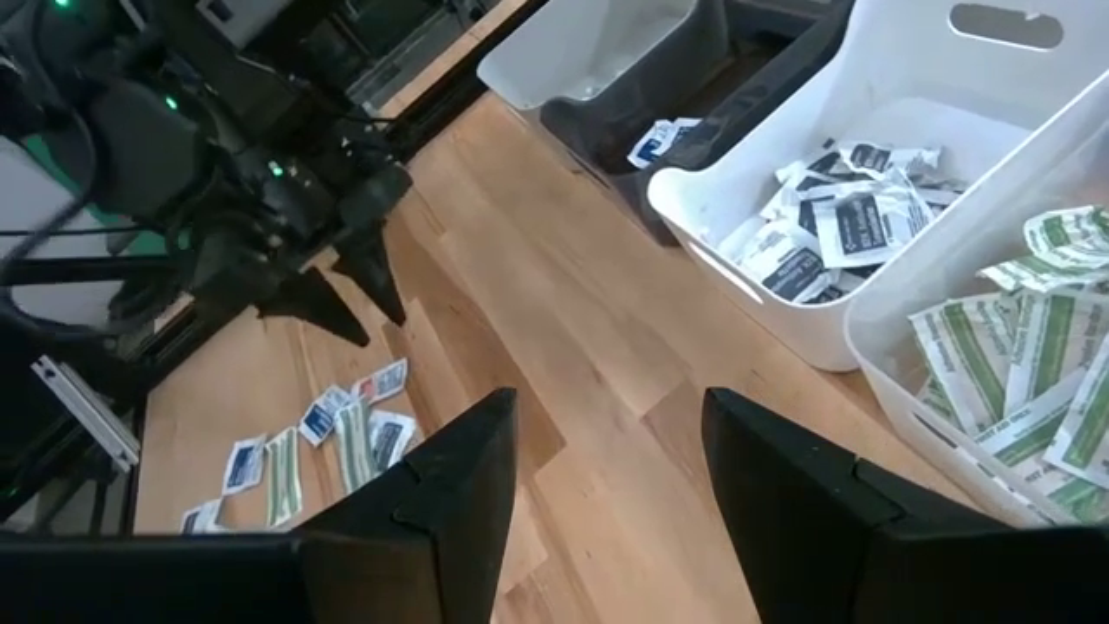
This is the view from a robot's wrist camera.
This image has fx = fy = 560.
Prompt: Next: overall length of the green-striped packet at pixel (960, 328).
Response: about 5.1 cm

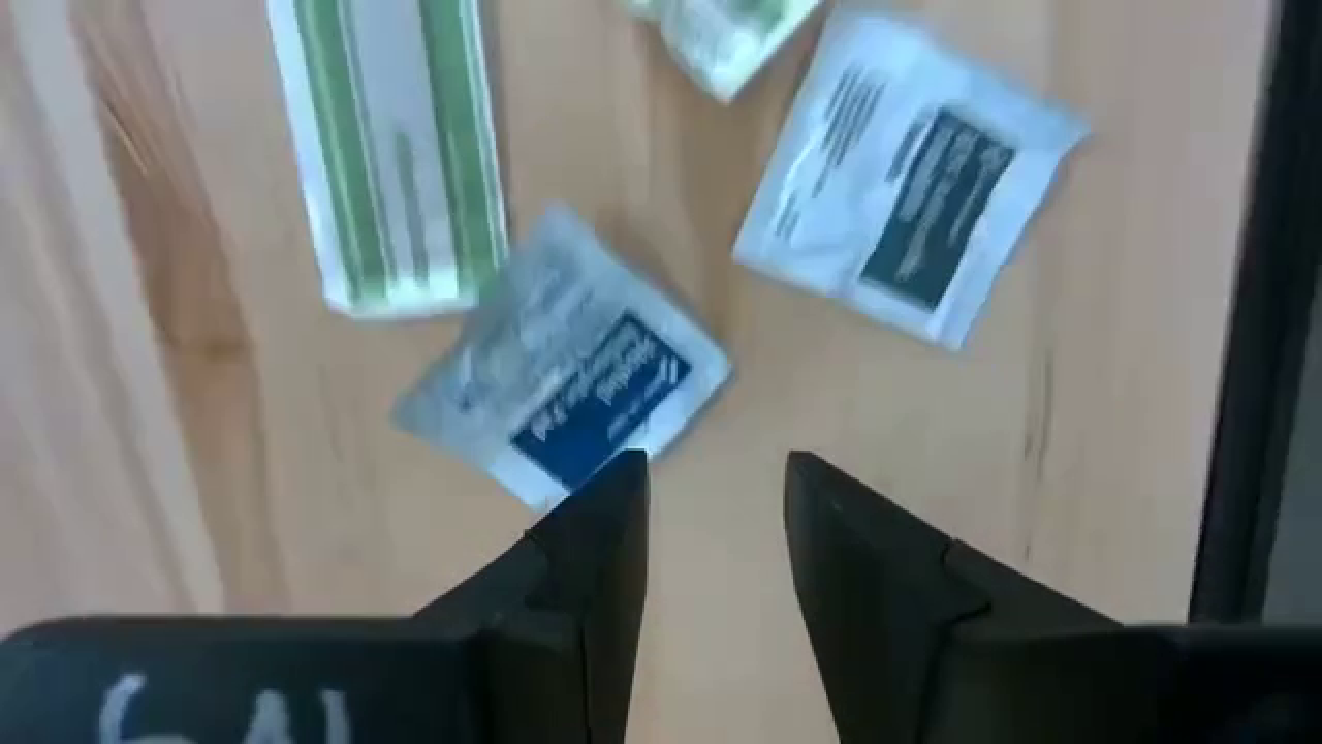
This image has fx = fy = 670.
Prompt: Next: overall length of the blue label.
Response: about 3.6 cm

